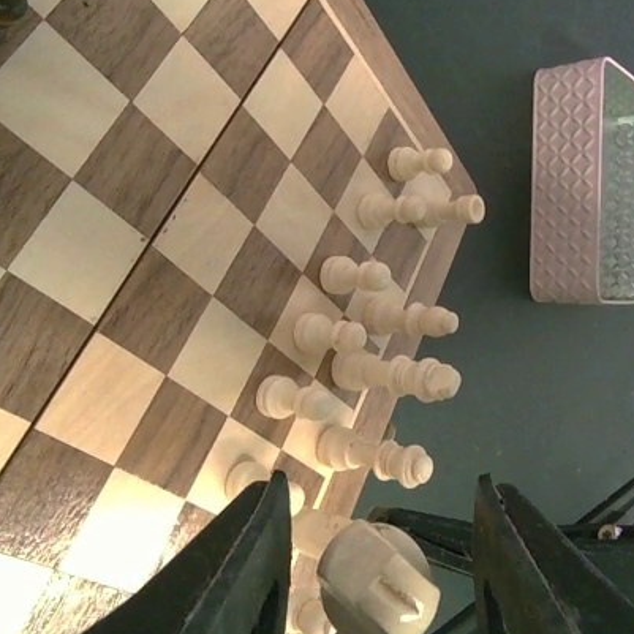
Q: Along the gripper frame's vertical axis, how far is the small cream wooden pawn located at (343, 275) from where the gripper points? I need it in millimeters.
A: Down by 26 mm
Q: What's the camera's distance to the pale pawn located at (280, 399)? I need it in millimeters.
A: 221 mm
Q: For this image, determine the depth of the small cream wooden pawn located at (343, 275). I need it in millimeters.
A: 244 mm
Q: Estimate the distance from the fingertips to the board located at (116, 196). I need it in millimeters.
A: 132 mm
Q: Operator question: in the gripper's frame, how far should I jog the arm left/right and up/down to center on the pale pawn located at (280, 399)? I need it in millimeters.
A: Left by 38 mm, down by 56 mm
